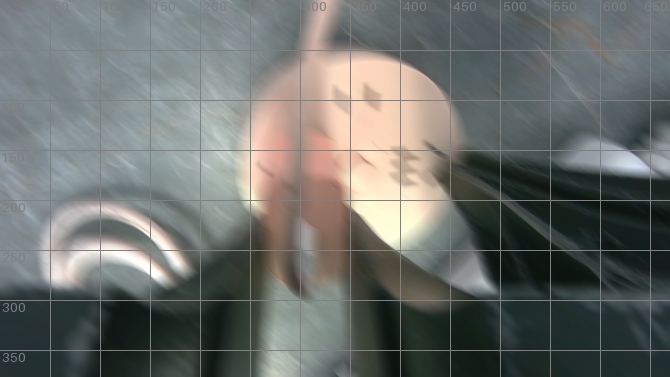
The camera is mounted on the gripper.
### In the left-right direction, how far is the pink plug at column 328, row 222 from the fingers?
right 0.3 inches

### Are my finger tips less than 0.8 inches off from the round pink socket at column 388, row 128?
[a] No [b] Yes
[a]

